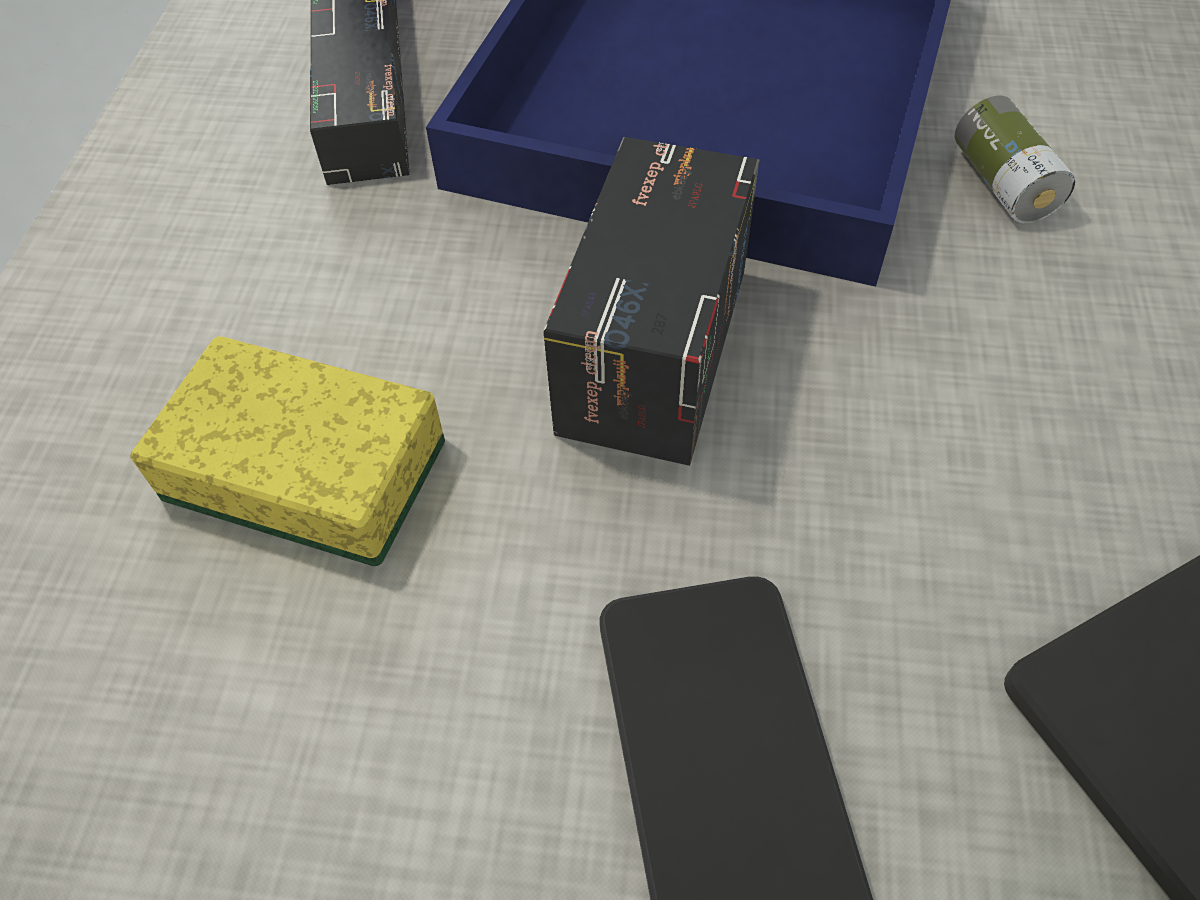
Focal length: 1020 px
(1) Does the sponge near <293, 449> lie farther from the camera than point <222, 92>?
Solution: no
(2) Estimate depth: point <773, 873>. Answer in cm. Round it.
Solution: 34 centimeters
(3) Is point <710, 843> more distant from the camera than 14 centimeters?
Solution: yes
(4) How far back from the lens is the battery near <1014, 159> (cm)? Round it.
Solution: 50 centimeters
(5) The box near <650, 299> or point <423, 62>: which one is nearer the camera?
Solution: the box near <650, 299>
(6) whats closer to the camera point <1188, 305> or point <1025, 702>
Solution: point <1025, 702>
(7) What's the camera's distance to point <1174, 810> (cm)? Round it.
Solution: 34 centimeters
